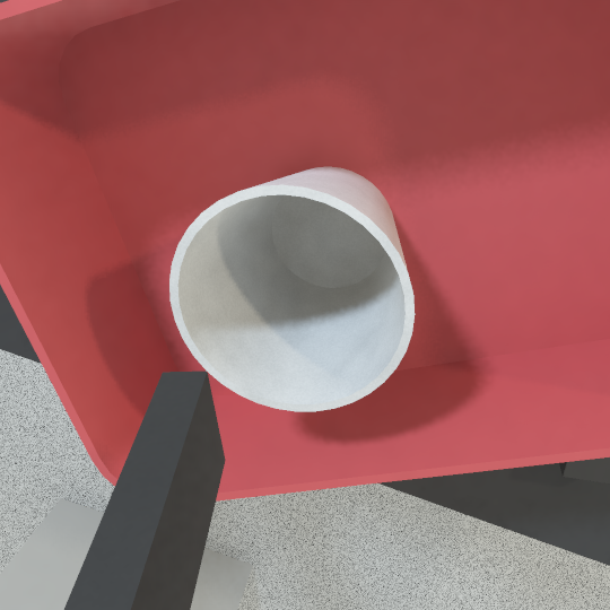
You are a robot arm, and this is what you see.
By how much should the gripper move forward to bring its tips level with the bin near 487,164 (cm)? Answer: 17.1 centimetres forward.
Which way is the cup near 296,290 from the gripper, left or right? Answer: Left, that's it.
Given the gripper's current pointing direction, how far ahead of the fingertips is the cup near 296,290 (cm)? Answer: That'd be 16.2 centimetres.
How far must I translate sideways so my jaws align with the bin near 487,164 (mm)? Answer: It's 41 millimetres right.
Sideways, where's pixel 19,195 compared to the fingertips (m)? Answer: 0.135 metres left or so.
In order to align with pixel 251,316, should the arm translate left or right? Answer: Left.
